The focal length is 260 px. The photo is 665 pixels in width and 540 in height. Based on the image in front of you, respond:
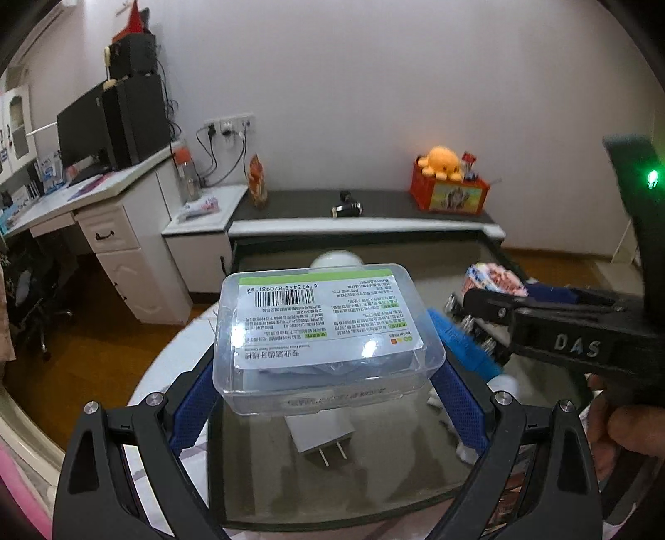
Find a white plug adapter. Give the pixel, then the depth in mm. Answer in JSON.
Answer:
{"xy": [322, 436], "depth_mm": 138}

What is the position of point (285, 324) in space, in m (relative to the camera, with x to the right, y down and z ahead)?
(-0.015, 0.018, 0.091)

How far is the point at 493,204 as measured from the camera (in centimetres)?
121.9

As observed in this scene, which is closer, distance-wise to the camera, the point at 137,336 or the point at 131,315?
the point at 137,336

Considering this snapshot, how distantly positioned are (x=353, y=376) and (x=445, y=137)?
4.177ft

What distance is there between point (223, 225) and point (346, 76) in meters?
0.798

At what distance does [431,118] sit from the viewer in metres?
0.945

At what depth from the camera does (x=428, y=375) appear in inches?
3.47

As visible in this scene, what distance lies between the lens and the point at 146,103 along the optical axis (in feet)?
2.194

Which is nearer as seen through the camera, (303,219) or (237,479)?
(237,479)

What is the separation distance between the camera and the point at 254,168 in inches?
37.31

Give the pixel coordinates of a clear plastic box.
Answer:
(326, 332)

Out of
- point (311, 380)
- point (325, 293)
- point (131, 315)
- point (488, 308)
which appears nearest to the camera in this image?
point (311, 380)

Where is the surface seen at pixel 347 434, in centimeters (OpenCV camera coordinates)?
(1.4, 10.4, 14.2)

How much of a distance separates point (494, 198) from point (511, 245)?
0.440 m

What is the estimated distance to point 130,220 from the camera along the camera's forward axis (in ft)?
2.254

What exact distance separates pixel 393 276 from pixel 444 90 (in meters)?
1.215

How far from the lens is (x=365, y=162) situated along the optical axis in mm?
1101

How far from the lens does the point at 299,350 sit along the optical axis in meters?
0.084
